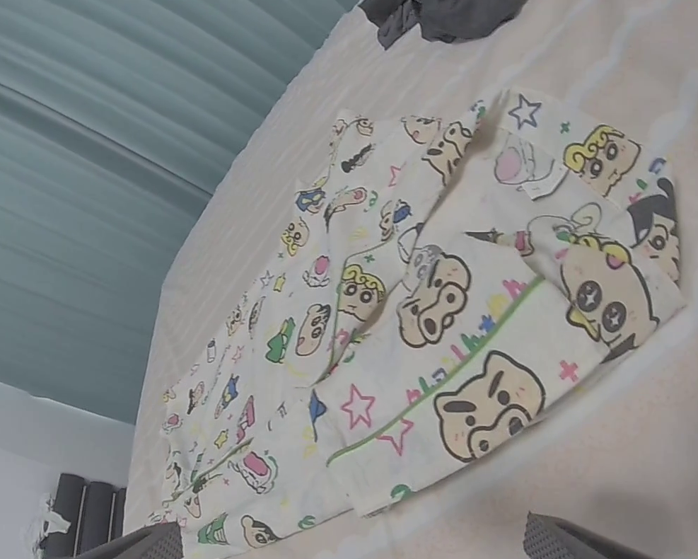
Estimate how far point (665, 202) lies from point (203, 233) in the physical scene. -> Around 1126 mm.
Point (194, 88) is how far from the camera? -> Around 1355 mm.
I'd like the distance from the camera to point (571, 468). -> Around 119 mm.
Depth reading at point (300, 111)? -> Around 822 mm.
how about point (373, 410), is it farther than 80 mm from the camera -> Yep.
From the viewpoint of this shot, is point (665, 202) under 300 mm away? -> Yep.
